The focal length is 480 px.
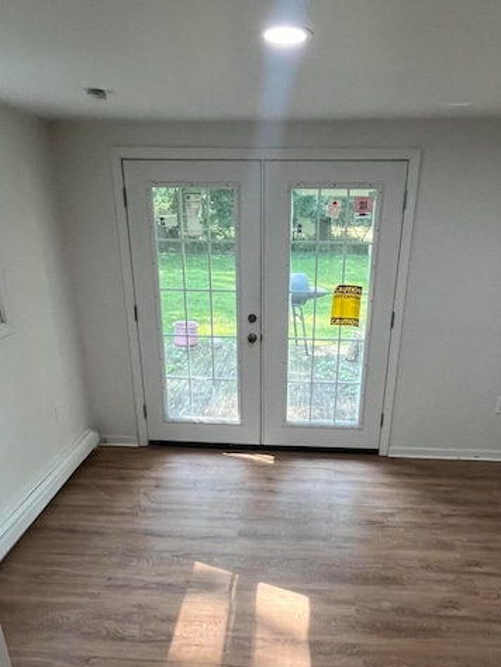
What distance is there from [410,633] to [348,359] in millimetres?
1792

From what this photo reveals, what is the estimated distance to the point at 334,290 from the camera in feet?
10.3

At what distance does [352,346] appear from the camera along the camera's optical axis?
128 inches

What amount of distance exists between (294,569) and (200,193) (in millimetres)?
2278

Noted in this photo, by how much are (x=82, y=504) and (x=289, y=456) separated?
142 cm

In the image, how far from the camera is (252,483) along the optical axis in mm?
3014

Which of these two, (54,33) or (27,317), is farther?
(27,317)

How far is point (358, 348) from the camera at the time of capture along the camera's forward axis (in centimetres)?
324

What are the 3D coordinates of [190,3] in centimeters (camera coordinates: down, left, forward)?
(-79, 14, 135)

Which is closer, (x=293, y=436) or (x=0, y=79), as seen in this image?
(x=0, y=79)

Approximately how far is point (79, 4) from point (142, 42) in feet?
0.96

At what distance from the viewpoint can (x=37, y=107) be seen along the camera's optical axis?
9.07 feet

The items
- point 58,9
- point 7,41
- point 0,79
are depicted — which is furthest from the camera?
point 0,79

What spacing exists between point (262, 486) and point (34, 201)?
7.13 ft

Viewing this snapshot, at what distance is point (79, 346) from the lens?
11.3 ft

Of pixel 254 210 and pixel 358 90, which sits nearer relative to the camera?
pixel 358 90

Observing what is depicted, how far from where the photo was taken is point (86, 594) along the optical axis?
2.10 m

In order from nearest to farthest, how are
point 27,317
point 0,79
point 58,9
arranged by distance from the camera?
point 58,9 → point 0,79 → point 27,317

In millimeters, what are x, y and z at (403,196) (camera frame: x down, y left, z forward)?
(-781, -923, 2998)

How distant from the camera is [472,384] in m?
3.20

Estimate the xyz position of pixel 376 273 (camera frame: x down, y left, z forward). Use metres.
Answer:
(-0.34, -0.81, 3.10)

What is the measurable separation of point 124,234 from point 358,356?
67.9 inches

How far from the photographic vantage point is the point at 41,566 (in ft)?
7.53
